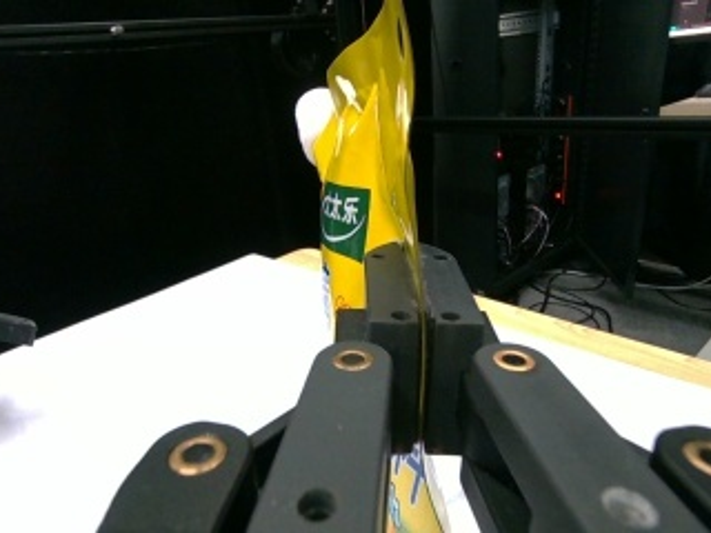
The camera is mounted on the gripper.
(1) How far does the surface at (143, 383) lie from the point of view of this shot? Give it in meters.
Solution: around 0.468 m
(2) Nearer to camera: the surface at (107, 69), or the surface at (598, 296)?
Solution: the surface at (107, 69)
(3) please estimate depth for the surface at (478, 209)
Give it in meters.
Solution: around 1.583 m
